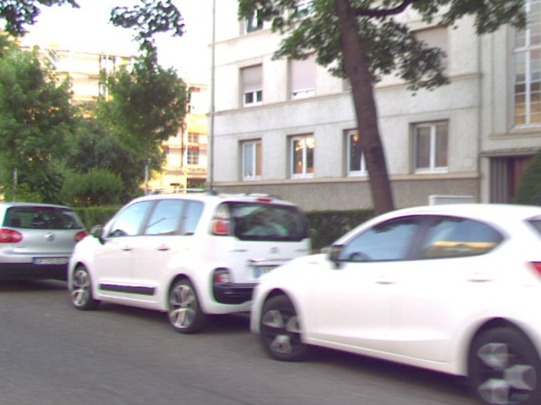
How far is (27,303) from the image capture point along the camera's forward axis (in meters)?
11.1

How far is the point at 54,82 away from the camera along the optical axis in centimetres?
2726

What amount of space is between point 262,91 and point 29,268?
1752 centimetres

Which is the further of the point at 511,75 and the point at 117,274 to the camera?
the point at 511,75

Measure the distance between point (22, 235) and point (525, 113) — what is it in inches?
618

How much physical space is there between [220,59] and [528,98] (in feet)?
47.0

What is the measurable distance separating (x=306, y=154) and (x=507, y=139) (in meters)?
9.15

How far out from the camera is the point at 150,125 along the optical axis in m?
19.4

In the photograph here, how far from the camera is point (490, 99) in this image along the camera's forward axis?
19.7m

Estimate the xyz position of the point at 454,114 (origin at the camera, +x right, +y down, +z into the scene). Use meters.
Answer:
(5.71, -2.65, 20.59)

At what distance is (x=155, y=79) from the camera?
19.3m

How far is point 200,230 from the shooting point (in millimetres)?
8094

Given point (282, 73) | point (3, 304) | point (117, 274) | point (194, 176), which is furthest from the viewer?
point (194, 176)

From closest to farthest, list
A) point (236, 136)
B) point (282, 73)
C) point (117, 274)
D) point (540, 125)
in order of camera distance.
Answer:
1. point (117, 274)
2. point (540, 125)
3. point (282, 73)
4. point (236, 136)

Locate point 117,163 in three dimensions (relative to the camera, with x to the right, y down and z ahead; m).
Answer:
(-10.52, -2.72, 51.28)

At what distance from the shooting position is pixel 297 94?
2690 centimetres

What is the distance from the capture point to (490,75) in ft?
64.7

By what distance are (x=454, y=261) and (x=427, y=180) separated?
1688 centimetres

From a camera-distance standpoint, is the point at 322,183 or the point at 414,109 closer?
the point at 414,109

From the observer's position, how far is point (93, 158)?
169ft

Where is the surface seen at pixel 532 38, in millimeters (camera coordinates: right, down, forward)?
(7726, -4747, 19215)

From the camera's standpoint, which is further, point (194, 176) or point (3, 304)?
point (194, 176)

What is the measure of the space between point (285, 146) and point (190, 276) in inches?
766
